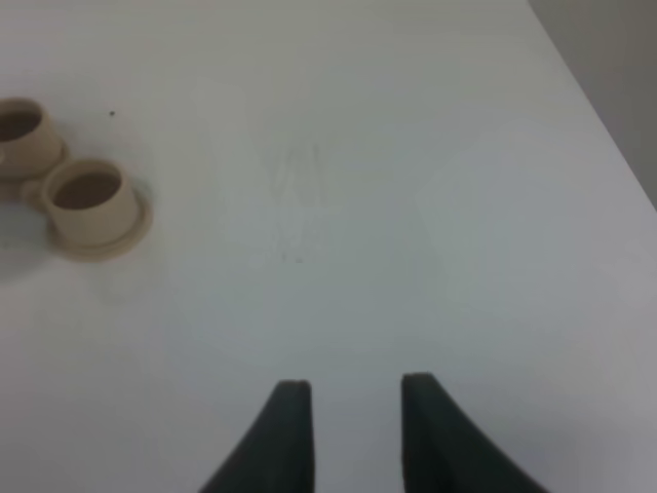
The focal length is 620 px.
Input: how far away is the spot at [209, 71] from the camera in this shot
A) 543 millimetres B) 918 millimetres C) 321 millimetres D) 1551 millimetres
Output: A
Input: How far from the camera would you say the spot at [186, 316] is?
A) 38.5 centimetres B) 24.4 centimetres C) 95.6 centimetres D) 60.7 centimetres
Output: A
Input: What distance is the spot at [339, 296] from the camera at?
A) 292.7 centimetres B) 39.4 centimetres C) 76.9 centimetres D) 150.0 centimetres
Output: B
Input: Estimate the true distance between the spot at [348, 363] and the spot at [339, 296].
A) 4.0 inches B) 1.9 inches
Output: B
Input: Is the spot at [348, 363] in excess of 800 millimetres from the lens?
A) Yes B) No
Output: B
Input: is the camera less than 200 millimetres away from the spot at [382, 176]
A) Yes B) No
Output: B
